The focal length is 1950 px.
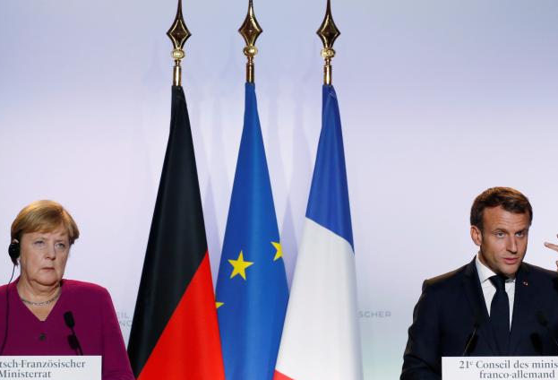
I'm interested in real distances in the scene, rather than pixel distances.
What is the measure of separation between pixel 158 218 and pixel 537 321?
6.48ft

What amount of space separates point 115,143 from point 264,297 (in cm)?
142

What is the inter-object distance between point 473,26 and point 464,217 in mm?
1041

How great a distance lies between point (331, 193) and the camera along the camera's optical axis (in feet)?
31.1

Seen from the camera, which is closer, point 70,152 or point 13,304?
point 13,304

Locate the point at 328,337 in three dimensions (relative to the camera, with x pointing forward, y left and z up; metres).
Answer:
(8.98, -0.23, -0.68)

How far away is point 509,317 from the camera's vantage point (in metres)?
8.32

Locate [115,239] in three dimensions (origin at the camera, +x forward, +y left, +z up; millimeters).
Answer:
(10083, 849, -257)

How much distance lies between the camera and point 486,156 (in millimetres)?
10253

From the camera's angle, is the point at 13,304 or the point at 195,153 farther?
the point at 195,153

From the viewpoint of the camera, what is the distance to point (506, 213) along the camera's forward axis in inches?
331

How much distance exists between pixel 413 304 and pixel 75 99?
6.82ft

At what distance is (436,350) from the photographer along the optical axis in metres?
8.31

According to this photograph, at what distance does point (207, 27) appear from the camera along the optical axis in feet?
33.9

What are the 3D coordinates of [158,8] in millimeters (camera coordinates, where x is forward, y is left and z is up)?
(10351, 637, 963)

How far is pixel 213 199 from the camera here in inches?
401

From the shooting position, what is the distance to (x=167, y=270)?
30.0 feet

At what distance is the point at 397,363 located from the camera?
10033mm

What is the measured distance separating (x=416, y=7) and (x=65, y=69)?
189 cm

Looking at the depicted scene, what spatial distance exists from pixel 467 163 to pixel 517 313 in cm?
207

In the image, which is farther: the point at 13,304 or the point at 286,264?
the point at 286,264
